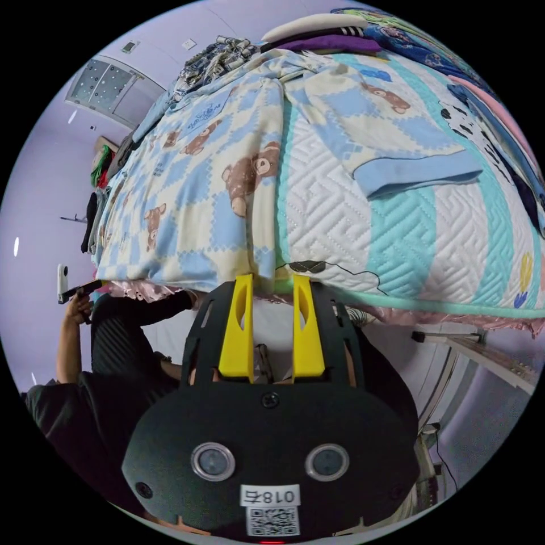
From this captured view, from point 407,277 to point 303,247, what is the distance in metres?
0.098

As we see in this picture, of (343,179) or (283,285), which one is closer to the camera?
(343,179)

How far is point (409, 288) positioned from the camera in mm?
113

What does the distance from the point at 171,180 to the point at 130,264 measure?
7.73 inches

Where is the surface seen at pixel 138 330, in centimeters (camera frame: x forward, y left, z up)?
(37.6, 40.7, -15.9)

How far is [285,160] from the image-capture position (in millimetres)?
134

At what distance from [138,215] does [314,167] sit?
33.2cm

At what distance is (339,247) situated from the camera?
12.7 cm

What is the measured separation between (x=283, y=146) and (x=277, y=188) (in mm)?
54

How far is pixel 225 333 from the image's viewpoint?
7.4 cm

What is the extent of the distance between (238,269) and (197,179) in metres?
0.140

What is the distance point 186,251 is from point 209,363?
17.6 centimetres

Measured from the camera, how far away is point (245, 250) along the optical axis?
0.156m

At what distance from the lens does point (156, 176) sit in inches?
9.26

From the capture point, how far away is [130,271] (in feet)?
0.863

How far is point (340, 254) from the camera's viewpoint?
0.128 meters

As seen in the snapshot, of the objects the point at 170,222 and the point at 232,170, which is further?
the point at 170,222

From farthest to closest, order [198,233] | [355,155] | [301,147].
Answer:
[198,233]
[301,147]
[355,155]

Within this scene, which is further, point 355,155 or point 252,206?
point 252,206

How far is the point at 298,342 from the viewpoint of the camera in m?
0.071

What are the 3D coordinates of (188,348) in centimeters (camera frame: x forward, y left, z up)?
(6.7, 4.0, -3.3)

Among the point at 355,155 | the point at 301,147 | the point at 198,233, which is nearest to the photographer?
the point at 355,155

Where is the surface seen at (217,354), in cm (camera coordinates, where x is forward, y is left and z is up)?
(6.5, 2.4, -3.4)
